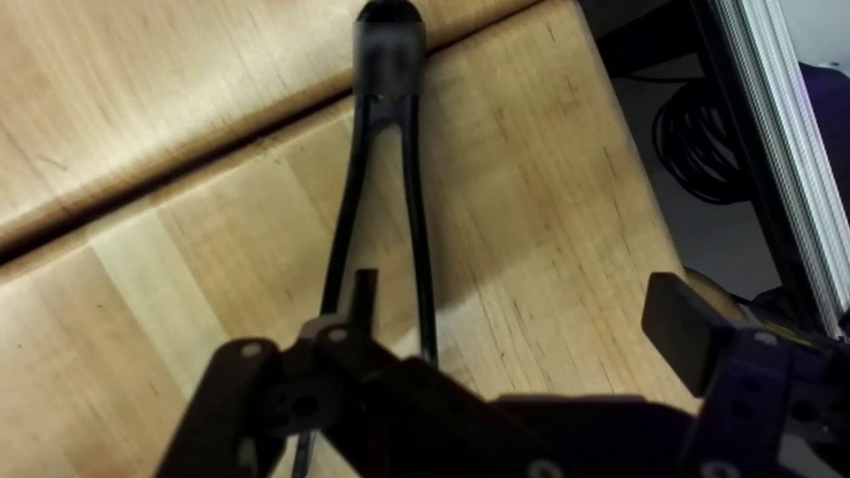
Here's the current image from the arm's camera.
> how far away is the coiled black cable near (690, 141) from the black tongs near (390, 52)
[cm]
55.9 centimetres
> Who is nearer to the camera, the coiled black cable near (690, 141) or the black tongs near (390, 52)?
the black tongs
